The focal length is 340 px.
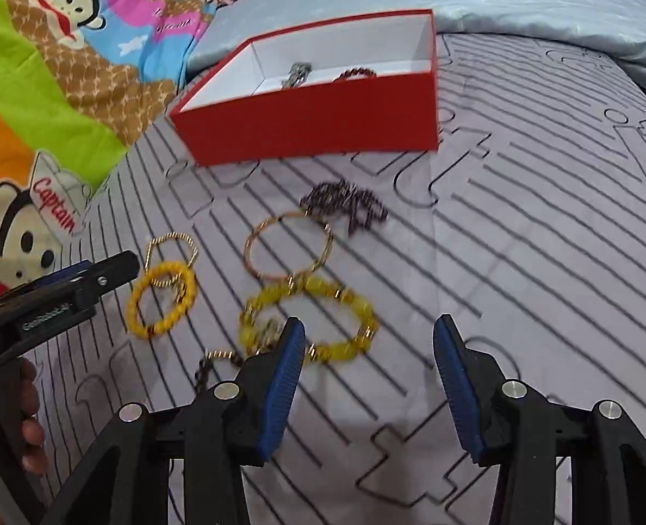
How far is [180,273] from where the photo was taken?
0.769 ft

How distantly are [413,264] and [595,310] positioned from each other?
0.358 ft

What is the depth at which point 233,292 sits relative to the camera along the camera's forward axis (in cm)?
21.4

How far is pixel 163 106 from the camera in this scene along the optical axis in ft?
1.560

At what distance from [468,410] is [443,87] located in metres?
0.302

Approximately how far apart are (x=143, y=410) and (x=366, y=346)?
0.384 feet

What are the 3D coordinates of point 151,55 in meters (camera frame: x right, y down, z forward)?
(-0.347, -0.383, 0.497)

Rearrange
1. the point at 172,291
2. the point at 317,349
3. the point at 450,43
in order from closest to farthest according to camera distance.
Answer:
the point at 317,349 < the point at 172,291 < the point at 450,43

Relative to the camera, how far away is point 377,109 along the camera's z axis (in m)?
0.212

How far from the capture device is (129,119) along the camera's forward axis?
18.66 inches

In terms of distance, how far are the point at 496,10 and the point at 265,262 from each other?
44.0cm

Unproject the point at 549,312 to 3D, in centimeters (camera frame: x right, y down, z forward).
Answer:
(11.7, 2.8, 14.6)

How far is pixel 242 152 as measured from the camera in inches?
10.96

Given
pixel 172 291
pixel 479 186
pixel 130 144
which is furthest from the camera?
pixel 130 144

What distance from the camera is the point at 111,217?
31.5cm

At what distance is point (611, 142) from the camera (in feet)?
0.607

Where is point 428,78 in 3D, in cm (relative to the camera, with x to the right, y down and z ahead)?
(6.4, -11.6, 18.2)

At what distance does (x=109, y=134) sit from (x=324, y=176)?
1.339 ft

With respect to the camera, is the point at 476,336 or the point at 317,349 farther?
the point at 317,349

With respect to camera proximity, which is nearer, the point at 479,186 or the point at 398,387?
the point at 398,387

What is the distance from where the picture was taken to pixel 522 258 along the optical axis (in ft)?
0.548

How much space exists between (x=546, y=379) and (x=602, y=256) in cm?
8.5

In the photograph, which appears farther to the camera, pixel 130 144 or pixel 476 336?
pixel 130 144
